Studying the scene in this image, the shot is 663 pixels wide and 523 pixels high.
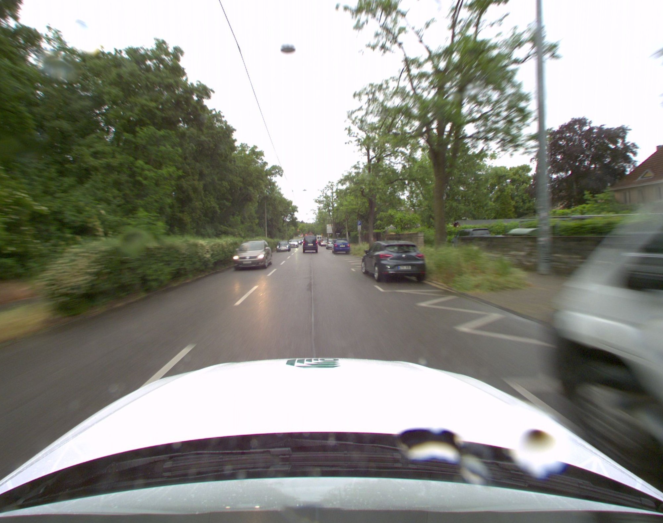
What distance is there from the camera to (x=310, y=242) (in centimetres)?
3382

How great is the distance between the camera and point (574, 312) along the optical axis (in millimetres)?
2632

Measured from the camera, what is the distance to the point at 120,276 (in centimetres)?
815

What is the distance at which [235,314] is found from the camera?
661 cm

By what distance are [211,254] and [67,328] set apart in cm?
920

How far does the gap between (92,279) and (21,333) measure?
66.2 inches

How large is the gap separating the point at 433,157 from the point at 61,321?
12.7m

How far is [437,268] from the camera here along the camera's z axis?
11130 mm

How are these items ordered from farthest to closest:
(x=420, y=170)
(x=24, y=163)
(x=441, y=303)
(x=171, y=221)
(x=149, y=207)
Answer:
(x=171, y=221) > (x=420, y=170) > (x=149, y=207) > (x=24, y=163) > (x=441, y=303)

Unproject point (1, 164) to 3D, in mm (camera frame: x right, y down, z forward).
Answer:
(-13547, -3912, 11972)

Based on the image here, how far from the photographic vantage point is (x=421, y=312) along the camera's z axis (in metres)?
6.78

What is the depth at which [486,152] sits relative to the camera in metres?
13.2

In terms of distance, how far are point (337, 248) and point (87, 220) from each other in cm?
2105

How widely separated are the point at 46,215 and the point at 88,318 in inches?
453

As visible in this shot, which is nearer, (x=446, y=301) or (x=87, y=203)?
(x=446, y=301)

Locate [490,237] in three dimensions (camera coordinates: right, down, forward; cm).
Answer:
(732, -116, 1546)

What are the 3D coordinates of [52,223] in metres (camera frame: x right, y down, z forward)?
(-13.47, -1.81, 14.48)

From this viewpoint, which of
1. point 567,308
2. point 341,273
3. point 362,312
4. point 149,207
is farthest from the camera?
point 149,207

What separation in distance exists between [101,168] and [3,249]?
29.5ft

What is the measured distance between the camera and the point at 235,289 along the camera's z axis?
994 cm

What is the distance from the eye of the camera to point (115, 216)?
1856 centimetres

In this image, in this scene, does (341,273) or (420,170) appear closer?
(341,273)
